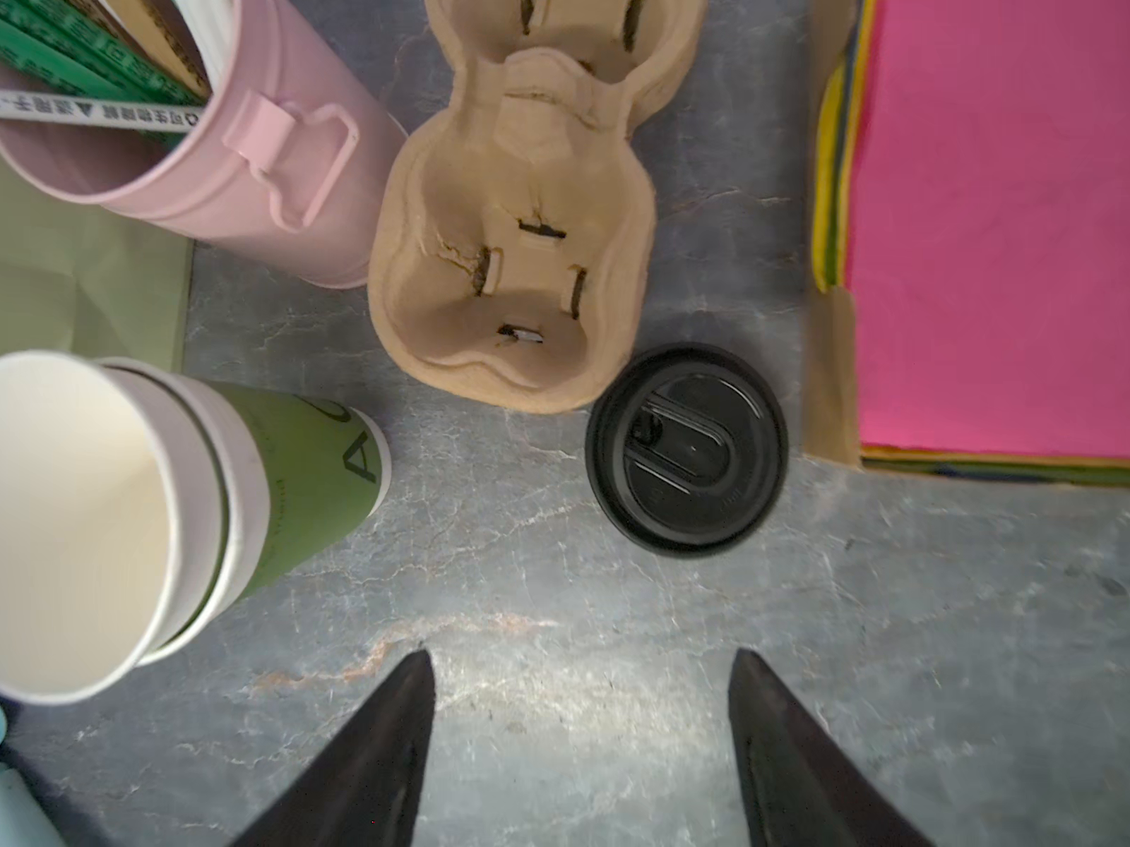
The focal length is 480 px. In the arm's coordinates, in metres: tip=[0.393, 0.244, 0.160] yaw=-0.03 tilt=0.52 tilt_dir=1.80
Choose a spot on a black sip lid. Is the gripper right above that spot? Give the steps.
Black sip lid: at (688, 445)
Going straight down, the gripper lands at: (617, 527)
Gap right in the image ≈ 0.032 m
Gap up in the image ≈ 0.039 m
Image right, in the arm's axes = (cos(yaw), sin(yaw)) = (cos(-0.03), sin(-0.03)) = (1.000, -0.030)
Image up, in the arm's axes = (-sin(yaw), cos(yaw)) = (0.030, 1.000)
Move = gap right × image right + gap up × image up = 0.032 × (1.000, -0.030) + 0.039 × (0.030, 1.000) = (0.033, 0.038) m
Target = tip + move = (0.393, 0.244) + (0.033, 0.038) = (0.426, 0.282) m
Distance to move = √(0.033² + 0.038²) = 0.050 m
Lined up (within 0.02 m)? 0.050 ≥ 0.02, so no
